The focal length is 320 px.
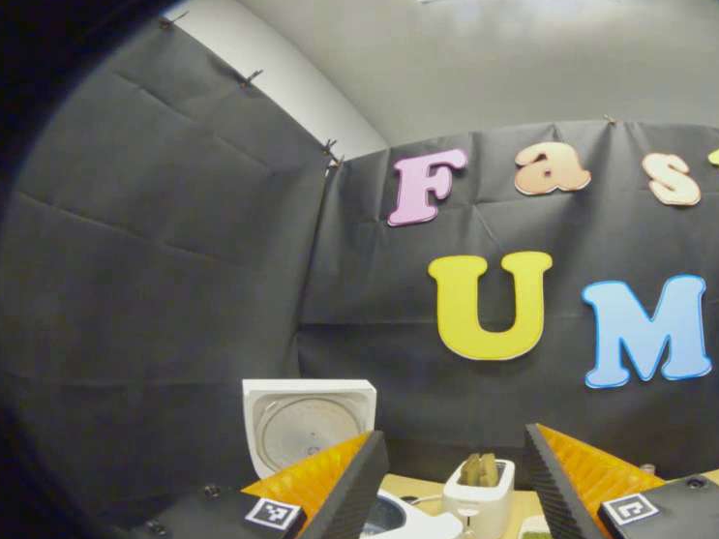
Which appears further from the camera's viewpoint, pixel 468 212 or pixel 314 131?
pixel 314 131

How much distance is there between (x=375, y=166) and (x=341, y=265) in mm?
535

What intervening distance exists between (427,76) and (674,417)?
2801mm

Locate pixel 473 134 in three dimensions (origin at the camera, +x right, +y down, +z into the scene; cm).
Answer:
(41.7, -63.8, 109.2)

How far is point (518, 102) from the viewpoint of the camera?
1.952 m

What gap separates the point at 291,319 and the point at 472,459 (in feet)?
2.742

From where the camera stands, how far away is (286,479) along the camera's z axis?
0.093m

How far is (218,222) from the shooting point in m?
0.937

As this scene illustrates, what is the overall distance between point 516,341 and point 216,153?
3.826 feet

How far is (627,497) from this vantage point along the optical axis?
0.126 feet

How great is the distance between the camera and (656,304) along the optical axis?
518mm

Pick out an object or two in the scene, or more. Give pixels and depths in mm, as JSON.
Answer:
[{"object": "white toaster", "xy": [480, 513], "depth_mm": 381}]

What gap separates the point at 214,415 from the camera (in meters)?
0.775

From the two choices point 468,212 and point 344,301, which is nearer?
point 468,212

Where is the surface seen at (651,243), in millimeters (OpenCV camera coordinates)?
(792, -113, 572)

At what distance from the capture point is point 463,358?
2.607ft

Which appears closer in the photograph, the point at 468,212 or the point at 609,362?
the point at 609,362

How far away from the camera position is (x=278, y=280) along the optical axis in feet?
3.727
